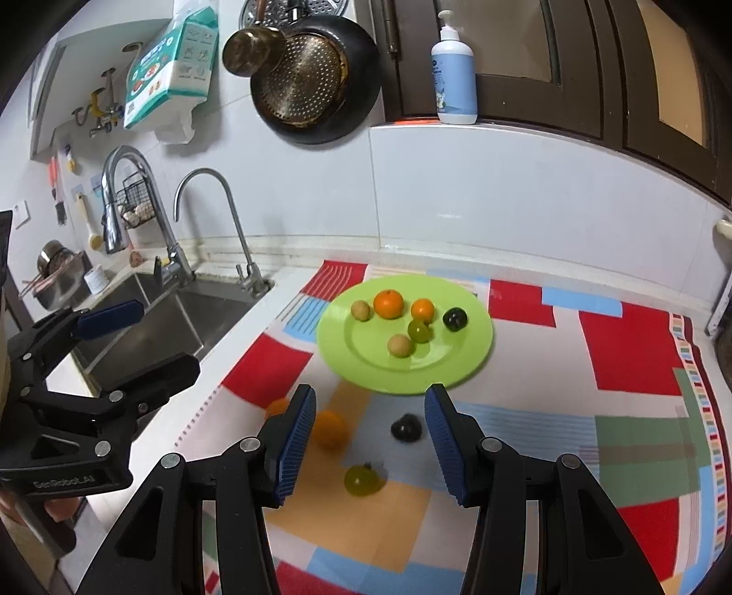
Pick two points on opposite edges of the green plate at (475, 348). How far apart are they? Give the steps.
Actual span ≈ 21.5 cm
Opposite edges: (315, 334), (493, 334)
Span in the image = 493 − 315 = 178 px
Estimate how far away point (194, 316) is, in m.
0.477
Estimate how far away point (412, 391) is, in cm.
26.4
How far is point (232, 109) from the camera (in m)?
0.371
